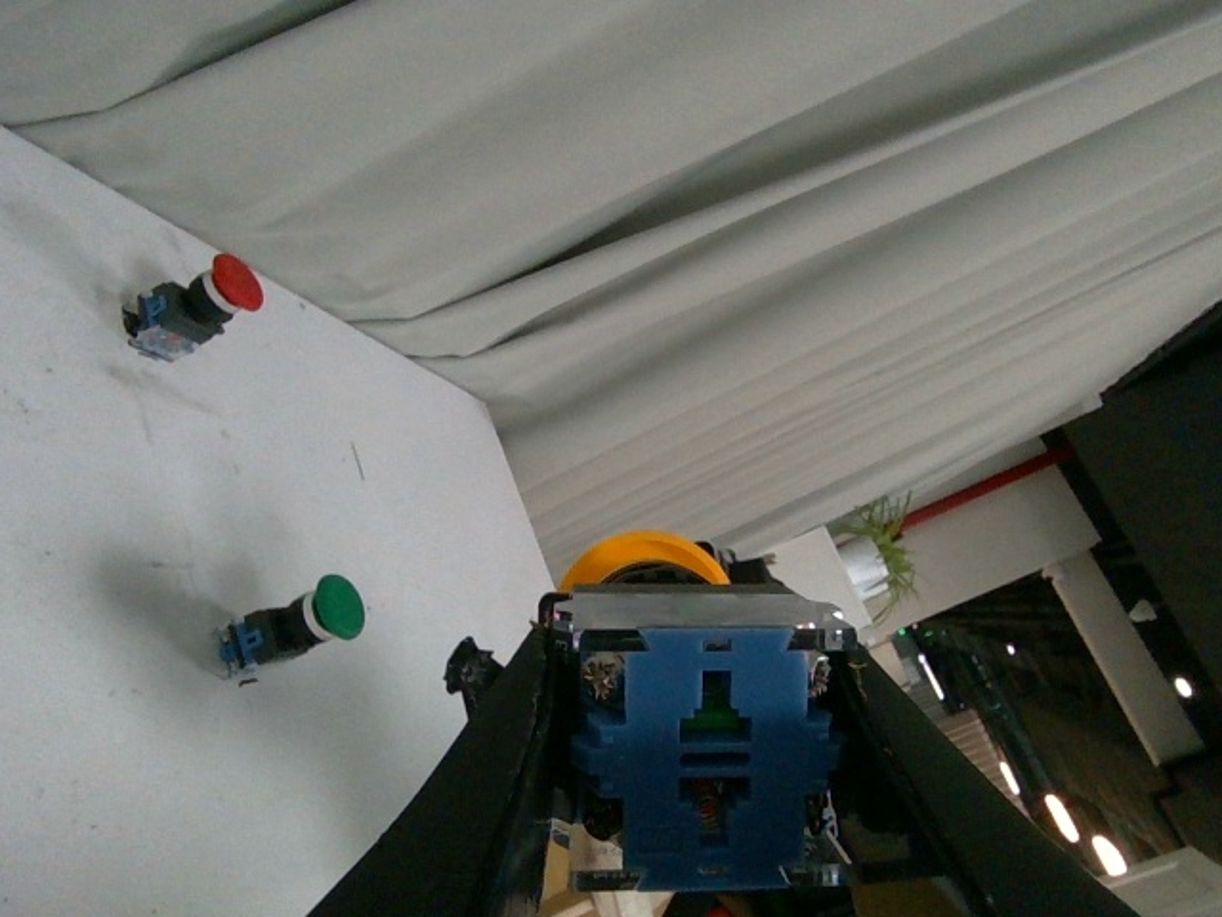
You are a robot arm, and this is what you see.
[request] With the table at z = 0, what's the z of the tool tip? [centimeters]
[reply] 28.8
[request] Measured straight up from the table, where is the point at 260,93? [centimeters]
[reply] 13.9
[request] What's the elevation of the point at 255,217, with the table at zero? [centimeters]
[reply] 5.7
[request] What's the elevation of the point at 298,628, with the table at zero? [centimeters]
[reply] 5.0
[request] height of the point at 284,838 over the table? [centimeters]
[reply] 0.0
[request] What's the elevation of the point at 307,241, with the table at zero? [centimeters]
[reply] 6.6
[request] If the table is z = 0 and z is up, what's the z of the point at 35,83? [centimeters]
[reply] 4.8
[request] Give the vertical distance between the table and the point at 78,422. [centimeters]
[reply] 0.0
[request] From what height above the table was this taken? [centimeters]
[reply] 30.7
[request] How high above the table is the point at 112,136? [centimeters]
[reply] 4.5
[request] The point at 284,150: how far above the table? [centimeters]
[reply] 11.8
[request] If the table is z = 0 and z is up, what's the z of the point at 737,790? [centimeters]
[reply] 28.9
